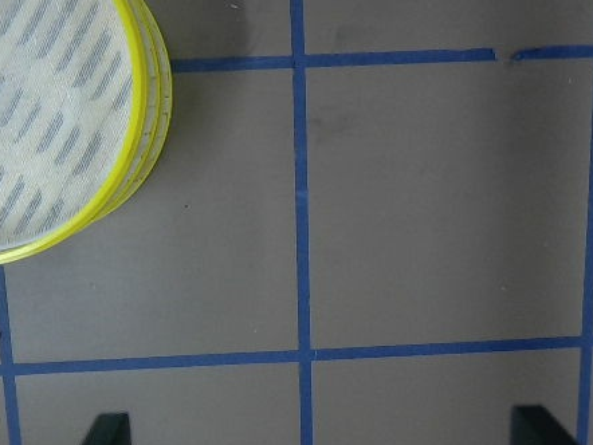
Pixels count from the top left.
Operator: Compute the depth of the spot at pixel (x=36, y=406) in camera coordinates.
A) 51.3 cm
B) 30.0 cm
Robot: A
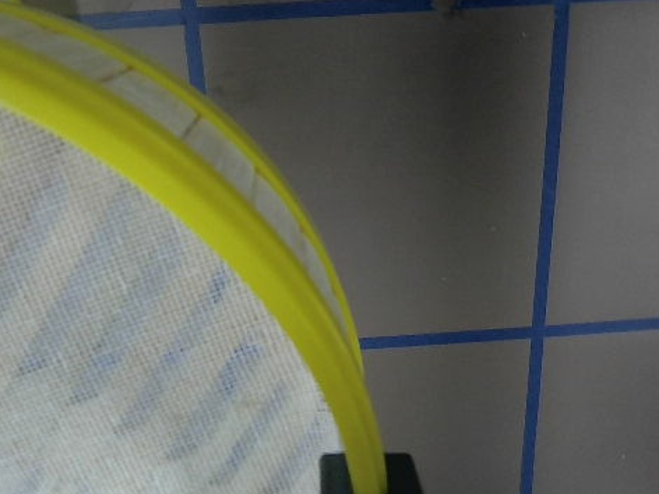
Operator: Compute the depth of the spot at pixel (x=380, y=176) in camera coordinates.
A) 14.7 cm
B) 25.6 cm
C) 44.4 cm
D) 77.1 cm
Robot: C
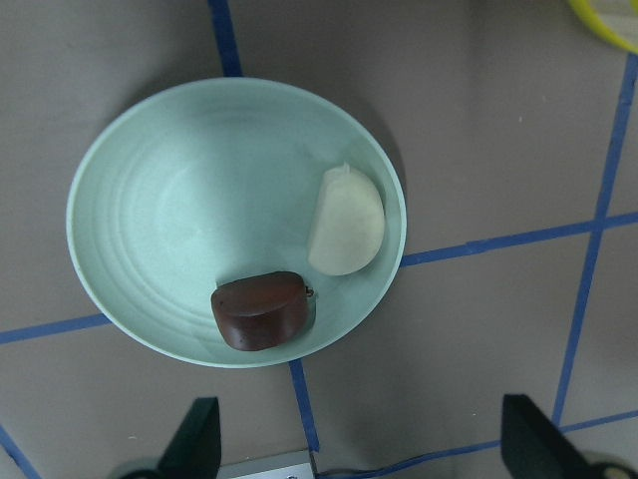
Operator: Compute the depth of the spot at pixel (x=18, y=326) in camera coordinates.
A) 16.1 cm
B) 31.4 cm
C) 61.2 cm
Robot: B
